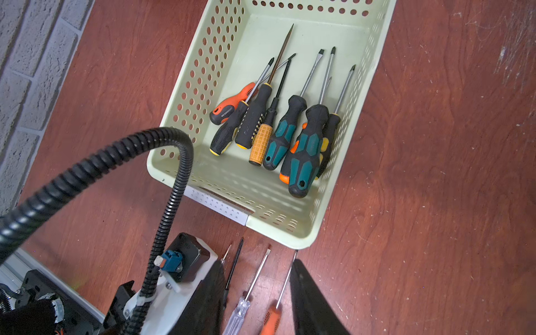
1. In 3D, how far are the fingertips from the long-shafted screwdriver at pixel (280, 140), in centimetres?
17.3 cm
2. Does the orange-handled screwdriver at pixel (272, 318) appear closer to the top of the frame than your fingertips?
no
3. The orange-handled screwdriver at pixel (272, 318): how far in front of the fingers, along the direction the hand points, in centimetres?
6.7 cm
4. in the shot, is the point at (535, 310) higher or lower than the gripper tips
lower
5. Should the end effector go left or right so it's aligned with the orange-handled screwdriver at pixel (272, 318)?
right
